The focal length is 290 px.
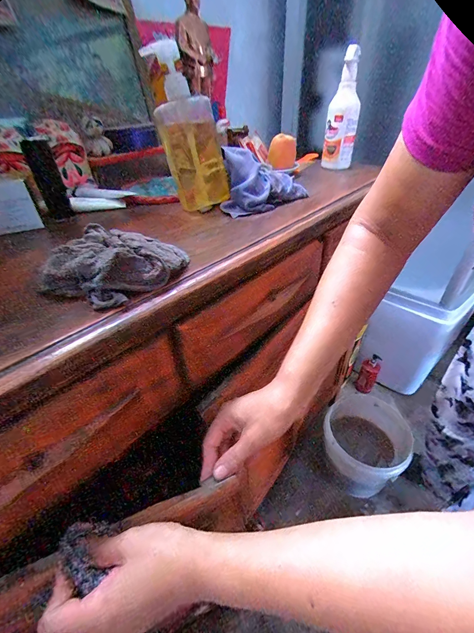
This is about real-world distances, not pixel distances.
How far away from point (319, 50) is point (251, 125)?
346 mm

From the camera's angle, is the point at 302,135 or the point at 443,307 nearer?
the point at 443,307

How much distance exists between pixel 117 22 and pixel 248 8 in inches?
18.41

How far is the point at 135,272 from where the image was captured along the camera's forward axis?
0.293 metres

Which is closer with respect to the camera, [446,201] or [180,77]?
[446,201]

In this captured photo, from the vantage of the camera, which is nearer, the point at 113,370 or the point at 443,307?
the point at 113,370

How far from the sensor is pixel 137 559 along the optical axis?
0.792 ft

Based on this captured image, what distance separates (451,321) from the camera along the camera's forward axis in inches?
40.78

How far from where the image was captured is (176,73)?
0.417 m

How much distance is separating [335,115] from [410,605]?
0.790 m

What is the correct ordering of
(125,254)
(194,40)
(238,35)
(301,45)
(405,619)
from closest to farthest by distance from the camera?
(405,619) < (125,254) < (194,40) < (238,35) < (301,45)

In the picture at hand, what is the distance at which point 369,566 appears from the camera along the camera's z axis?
21.5 cm

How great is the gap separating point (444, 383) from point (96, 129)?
970 millimetres

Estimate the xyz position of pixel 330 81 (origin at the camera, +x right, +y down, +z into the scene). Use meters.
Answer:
(0.352, -0.878, 1.071)

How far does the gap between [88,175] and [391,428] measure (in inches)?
48.37

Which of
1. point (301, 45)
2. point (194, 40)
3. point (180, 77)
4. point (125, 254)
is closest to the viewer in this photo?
point (125, 254)

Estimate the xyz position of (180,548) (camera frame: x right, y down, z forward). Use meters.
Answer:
(-0.048, 0.197, 0.246)

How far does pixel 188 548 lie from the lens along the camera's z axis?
0.808 ft

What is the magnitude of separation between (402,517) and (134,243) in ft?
1.179

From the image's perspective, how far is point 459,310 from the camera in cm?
102.6

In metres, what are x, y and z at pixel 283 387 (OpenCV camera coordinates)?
(0.053, 0.081, 0.330)

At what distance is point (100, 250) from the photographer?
0.960 feet

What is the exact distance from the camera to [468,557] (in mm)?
197
